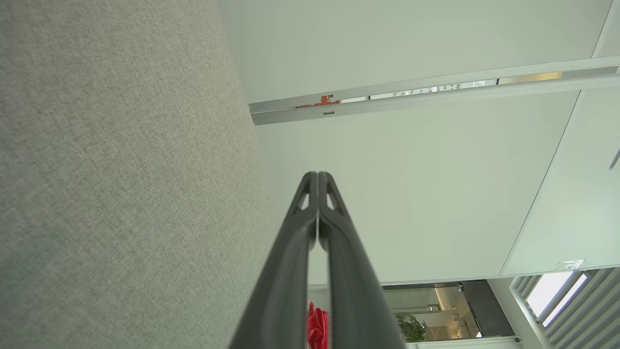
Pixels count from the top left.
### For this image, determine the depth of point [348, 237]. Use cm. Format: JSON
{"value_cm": 7.1}

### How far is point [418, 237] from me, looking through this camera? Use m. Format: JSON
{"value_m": 0.993}

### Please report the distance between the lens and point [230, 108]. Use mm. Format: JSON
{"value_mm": 311}

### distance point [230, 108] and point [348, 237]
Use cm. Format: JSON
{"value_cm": 28.4}

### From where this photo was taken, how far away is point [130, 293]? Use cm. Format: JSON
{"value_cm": 15.3}

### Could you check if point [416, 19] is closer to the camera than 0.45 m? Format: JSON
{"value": false}

